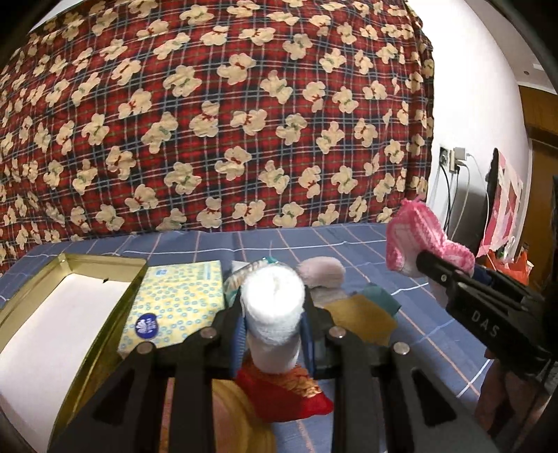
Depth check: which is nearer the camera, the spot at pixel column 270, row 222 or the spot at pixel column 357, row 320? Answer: The spot at pixel column 357, row 320.
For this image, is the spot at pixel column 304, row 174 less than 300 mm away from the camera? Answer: No.
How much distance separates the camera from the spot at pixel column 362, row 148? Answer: 482 mm.
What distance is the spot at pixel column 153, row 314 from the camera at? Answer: 152 mm.
